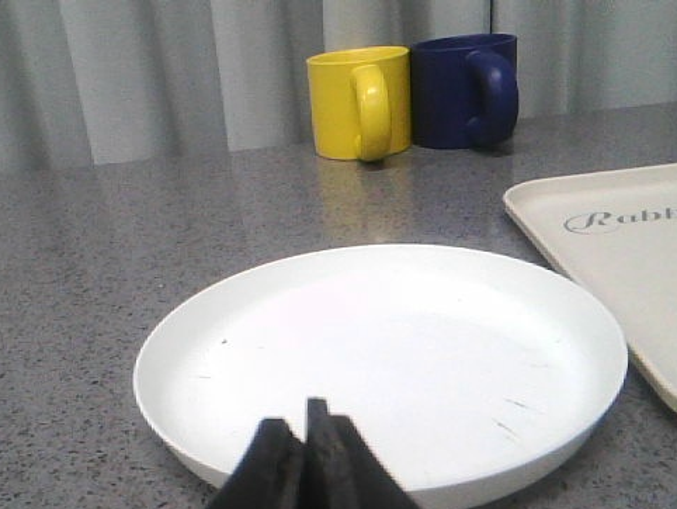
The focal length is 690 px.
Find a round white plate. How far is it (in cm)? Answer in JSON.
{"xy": [385, 359], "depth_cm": 28.9}
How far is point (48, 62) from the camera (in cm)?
65.6
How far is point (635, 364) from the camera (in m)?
0.254
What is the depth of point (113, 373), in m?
0.309
